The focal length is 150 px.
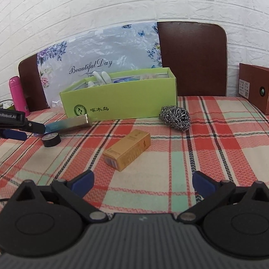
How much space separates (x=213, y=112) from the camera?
0.32m

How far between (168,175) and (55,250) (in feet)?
0.58

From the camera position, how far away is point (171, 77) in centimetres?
33.4

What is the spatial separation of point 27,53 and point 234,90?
86.5cm

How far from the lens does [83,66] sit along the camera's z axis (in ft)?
1.55

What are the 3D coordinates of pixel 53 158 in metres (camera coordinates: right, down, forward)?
(-0.154, 0.045, 0.261)

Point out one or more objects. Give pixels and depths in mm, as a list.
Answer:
- small orange box (127, 149): 219 mm
- green open box (121, 103): 336 mm
- black tape roll (51, 140): 296 mm
- pink bottle (17, 95): 518 mm
- steel scourer (175, 117): 277 mm
- long blue shiny box (70, 124): 315 mm

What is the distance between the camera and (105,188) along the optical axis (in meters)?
0.19

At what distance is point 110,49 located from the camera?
43.0 centimetres

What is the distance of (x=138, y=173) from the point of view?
20.8 centimetres

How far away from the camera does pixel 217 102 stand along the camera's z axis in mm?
360

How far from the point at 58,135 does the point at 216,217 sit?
33.1 centimetres

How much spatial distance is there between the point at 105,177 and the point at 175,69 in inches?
14.75

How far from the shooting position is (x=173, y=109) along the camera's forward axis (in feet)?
0.93

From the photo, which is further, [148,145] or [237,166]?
[148,145]

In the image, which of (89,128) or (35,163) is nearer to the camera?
(35,163)

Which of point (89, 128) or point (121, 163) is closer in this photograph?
point (121, 163)

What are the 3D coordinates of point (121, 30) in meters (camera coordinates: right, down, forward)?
(-0.046, -0.321, 0.394)
